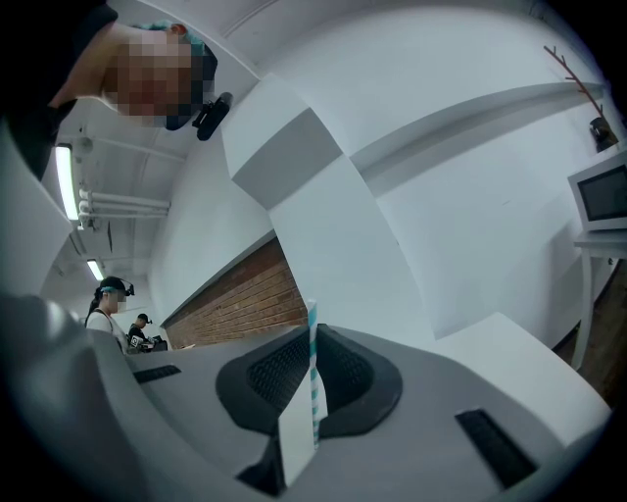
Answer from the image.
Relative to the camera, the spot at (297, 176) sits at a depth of 20.4 inches.
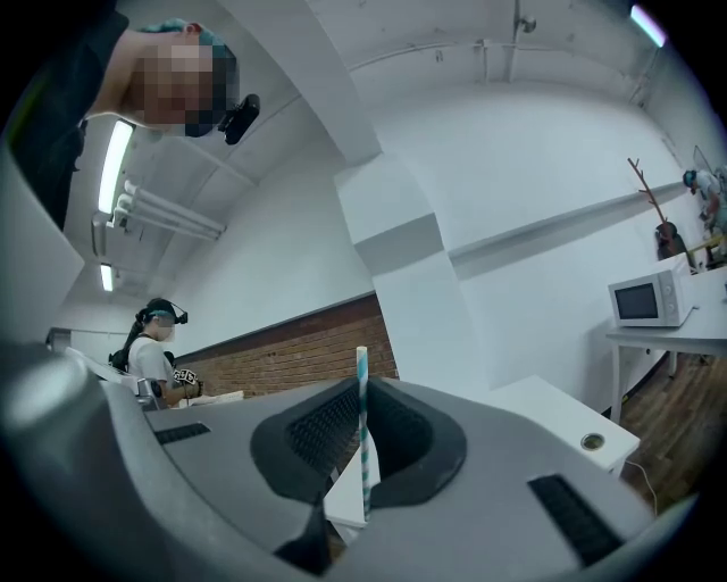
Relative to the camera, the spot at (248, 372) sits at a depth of 54.1 inches.
